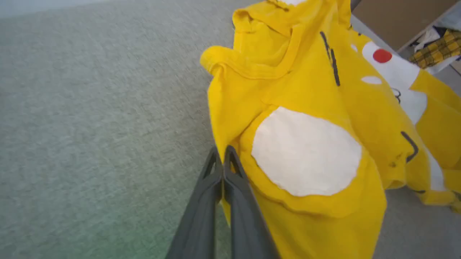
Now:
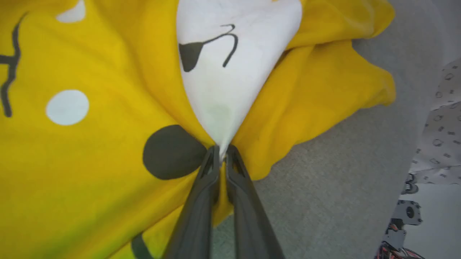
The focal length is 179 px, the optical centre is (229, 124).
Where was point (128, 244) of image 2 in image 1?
out of view
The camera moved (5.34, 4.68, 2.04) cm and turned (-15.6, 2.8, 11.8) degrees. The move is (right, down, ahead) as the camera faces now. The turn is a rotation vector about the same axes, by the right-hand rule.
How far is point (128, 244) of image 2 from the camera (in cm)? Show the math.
Same point in image 1: out of view, so can't triangulate
Depth ≈ 8.1 cm
